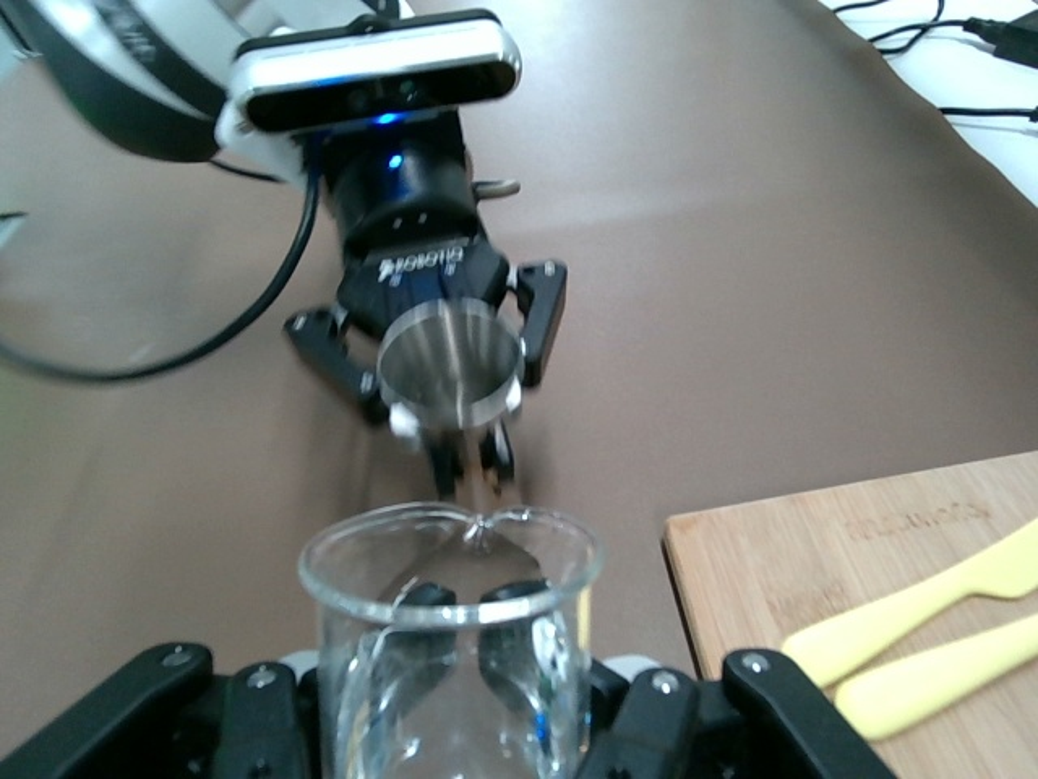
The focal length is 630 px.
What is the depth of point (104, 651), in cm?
33.8
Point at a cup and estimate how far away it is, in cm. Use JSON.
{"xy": [453, 625], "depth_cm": 10.6}
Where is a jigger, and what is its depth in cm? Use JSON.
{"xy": [453, 365], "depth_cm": 21.9}
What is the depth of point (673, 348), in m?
0.421
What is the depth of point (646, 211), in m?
0.523
